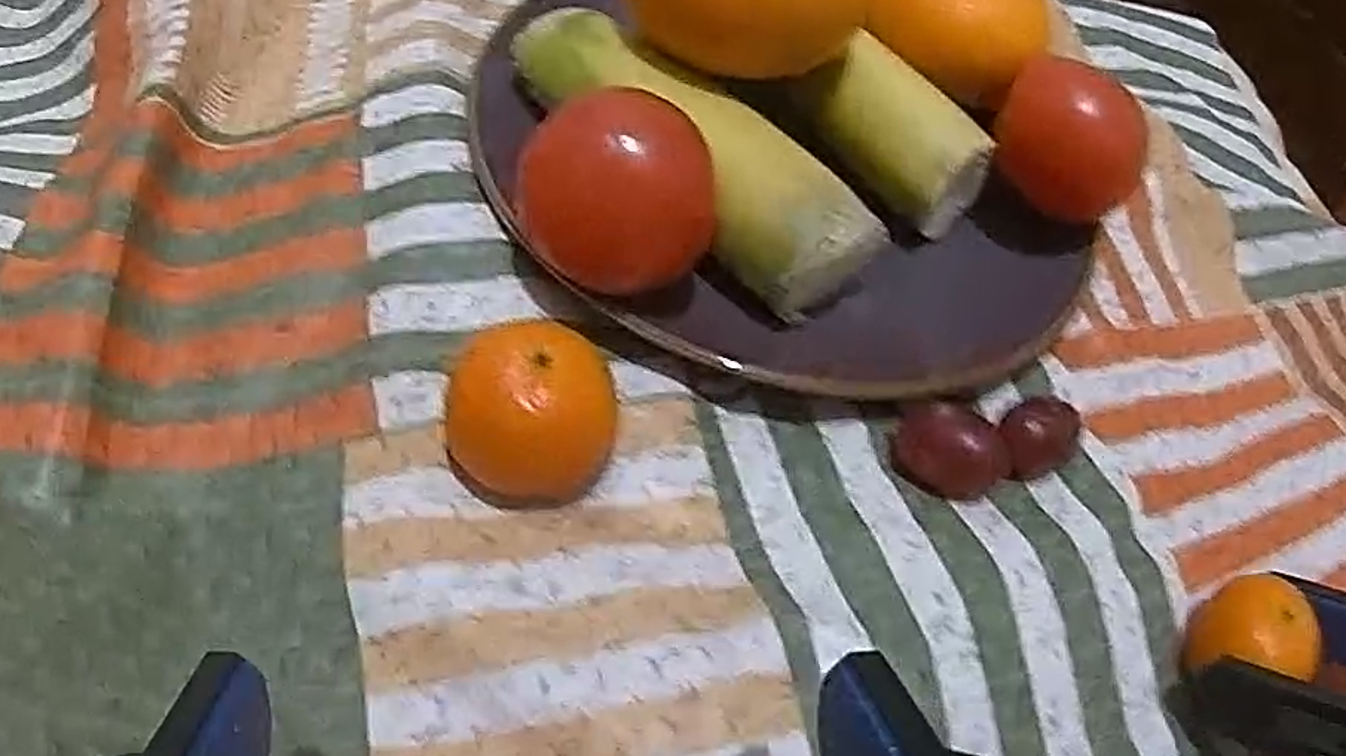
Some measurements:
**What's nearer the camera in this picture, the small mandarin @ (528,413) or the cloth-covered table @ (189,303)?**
the small mandarin

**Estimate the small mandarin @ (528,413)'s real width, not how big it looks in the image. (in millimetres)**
36 mm

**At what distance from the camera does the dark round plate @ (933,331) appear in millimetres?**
222 mm

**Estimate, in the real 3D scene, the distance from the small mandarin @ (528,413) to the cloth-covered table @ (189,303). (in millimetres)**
106 mm

